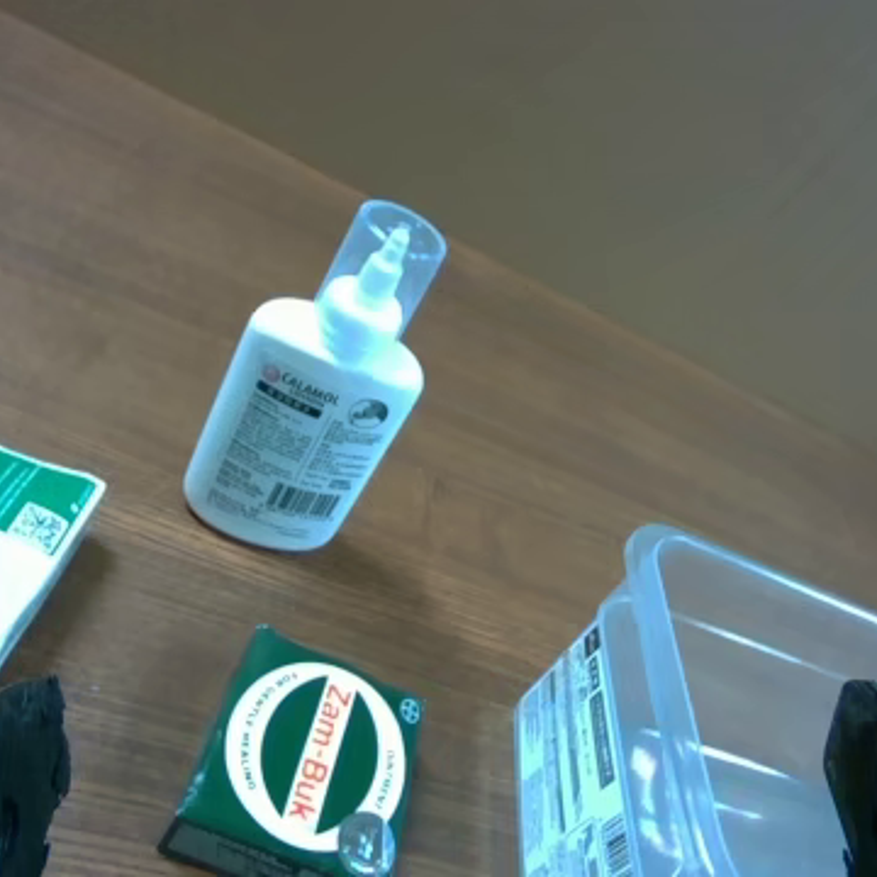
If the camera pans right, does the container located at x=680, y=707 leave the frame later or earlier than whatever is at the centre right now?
later
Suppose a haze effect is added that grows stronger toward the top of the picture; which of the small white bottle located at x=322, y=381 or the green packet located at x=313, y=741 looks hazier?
the small white bottle
